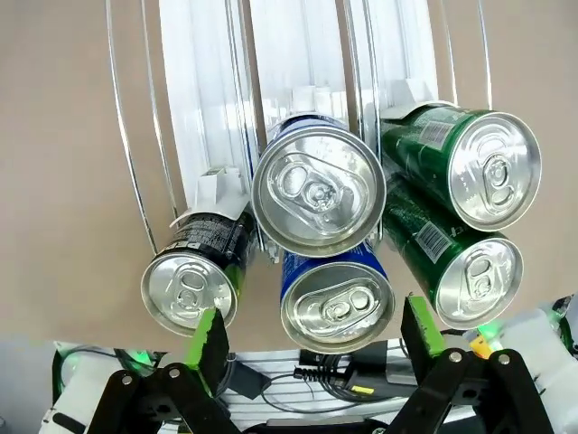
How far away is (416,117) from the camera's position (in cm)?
17.7

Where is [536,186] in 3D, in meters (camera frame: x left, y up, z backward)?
(-0.113, 0.021, -0.121)

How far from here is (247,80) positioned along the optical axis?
230 millimetres

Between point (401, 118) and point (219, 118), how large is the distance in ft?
0.452

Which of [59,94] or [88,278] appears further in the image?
[88,278]

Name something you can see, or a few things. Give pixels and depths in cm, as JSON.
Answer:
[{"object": "black can", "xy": [190, 289], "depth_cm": 15.7}]

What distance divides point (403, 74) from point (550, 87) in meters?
0.167

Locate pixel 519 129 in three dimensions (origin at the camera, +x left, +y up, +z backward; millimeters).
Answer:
(-99, 45, -114)

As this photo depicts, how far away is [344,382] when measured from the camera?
492mm

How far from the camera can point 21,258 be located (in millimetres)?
295

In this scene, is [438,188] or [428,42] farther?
[428,42]

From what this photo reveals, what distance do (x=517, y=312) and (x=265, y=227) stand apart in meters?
0.360

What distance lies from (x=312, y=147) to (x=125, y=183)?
0.216 meters

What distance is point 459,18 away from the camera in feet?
0.685

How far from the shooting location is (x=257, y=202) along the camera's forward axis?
0.409ft

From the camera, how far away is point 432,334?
11.3 cm

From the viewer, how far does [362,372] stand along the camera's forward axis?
0.494 m

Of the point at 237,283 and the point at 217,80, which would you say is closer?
the point at 237,283
